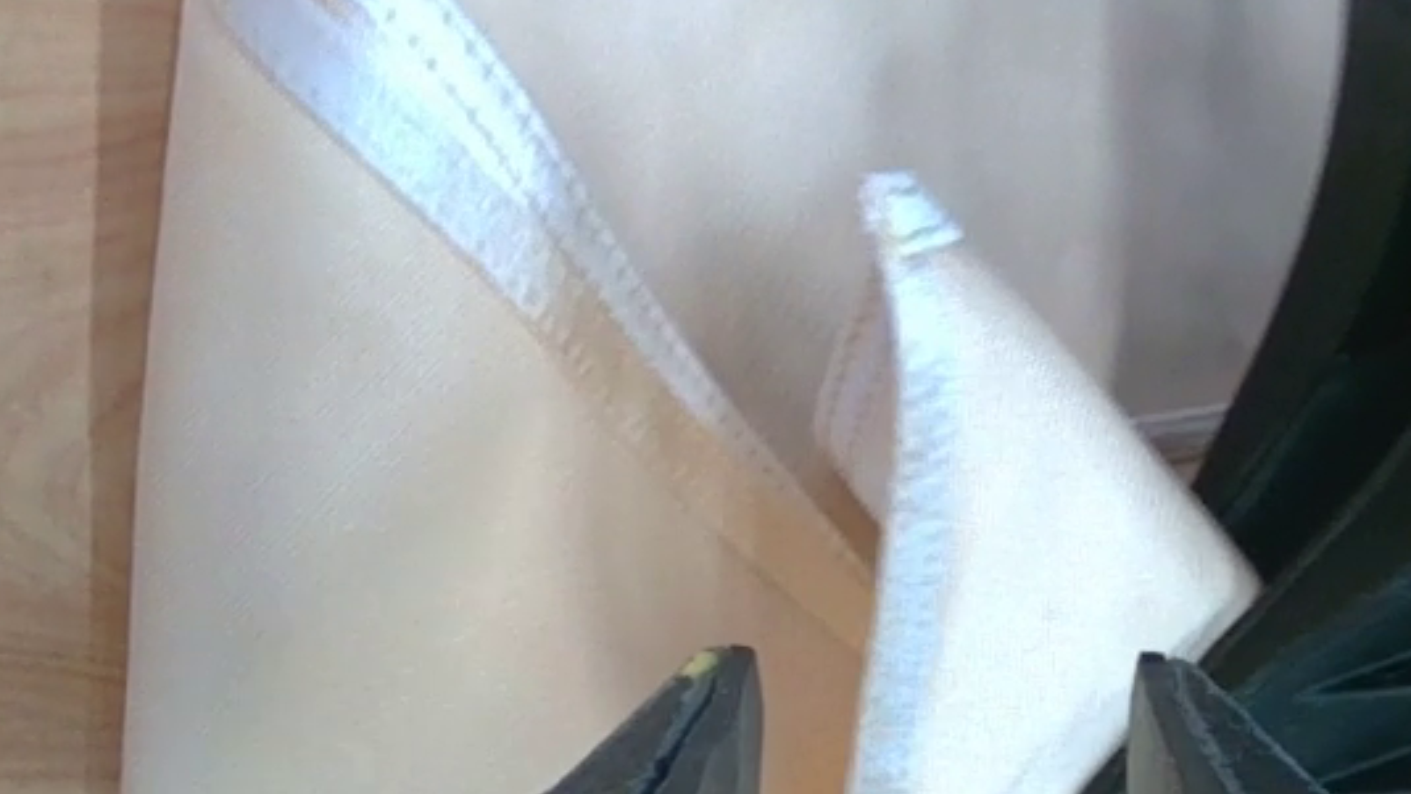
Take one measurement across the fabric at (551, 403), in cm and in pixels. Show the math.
Real span ≈ 12.0 cm
Edge pixels: (151, 346), (1188, 496)
Span in the image = √((1188 − 151)² + (496 − 346)²) = 1048 px
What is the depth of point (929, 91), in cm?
25.4
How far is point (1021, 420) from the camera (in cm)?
19.4
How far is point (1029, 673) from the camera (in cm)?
20.4
